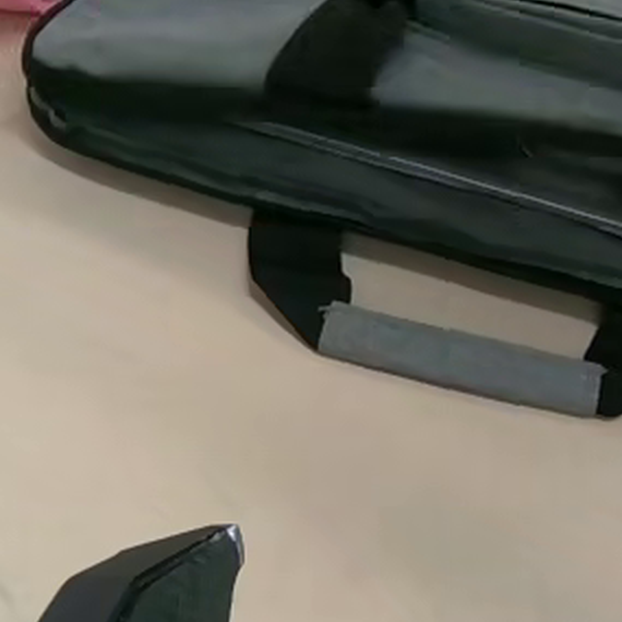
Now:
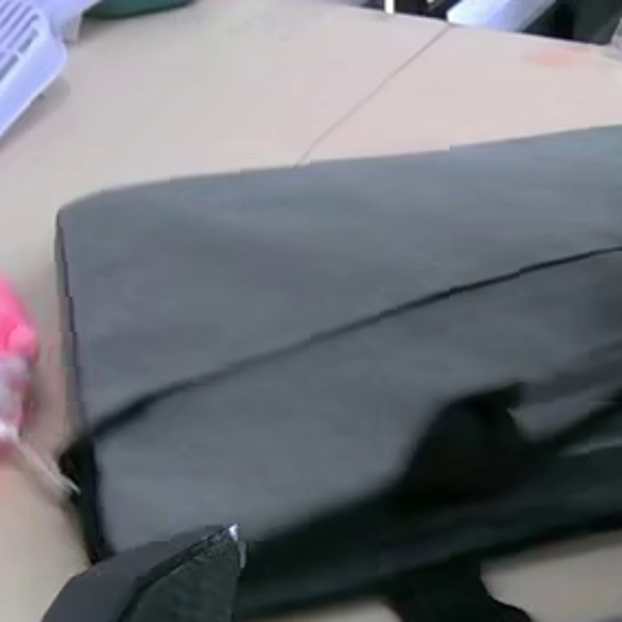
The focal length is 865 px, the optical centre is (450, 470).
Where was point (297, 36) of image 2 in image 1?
out of view
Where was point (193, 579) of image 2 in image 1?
on the gripper
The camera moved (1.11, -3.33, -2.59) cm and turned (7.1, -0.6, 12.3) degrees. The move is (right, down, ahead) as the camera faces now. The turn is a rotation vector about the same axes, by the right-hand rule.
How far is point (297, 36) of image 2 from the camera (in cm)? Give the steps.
In image 1: out of view, so can't triangulate
Estimated depth ≈ 72.1 cm
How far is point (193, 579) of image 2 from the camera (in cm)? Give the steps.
In image 1: it moves with the camera, so can't triangulate
Estimated depth ≈ 8.6 cm
